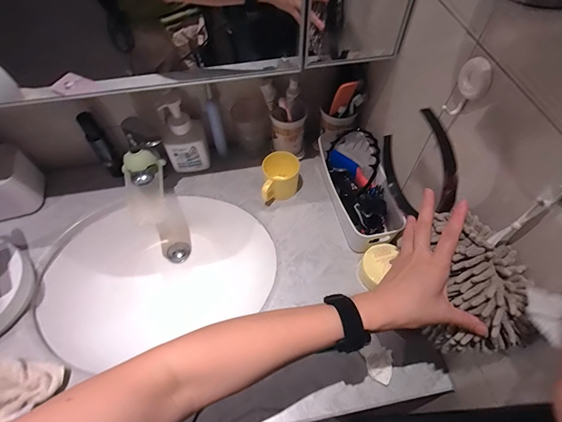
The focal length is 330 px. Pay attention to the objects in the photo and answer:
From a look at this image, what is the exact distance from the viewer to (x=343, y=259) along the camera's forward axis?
25.62 inches

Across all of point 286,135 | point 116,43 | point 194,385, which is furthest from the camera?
point 116,43

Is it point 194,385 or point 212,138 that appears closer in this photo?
point 194,385

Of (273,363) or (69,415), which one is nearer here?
(69,415)

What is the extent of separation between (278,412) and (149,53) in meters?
1.000

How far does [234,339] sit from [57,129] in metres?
0.634

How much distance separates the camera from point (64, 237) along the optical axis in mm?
683

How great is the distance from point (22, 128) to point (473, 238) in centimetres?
83.0

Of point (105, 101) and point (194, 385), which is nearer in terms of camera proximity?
point (194, 385)

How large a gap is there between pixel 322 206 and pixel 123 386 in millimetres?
523

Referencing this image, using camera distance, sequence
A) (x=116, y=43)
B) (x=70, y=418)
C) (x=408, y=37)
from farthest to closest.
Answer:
1. (x=116, y=43)
2. (x=408, y=37)
3. (x=70, y=418)

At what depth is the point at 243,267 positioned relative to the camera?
0.803 m

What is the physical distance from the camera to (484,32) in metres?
0.348

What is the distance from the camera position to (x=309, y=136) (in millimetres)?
767

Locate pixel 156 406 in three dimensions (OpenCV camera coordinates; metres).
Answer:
(-0.101, 0.159, 0.269)

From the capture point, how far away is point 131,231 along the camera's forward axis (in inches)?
30.61

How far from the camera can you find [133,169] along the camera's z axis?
2.096ft

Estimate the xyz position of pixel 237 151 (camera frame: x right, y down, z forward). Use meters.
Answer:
(-0.103, -0.139, 0.782)

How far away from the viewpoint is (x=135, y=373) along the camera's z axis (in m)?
0.276

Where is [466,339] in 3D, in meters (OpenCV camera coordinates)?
(0.215, 0.148, 0.384)

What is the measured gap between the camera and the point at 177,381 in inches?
11.32

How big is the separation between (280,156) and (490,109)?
0.419 m

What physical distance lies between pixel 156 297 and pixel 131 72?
0.731m
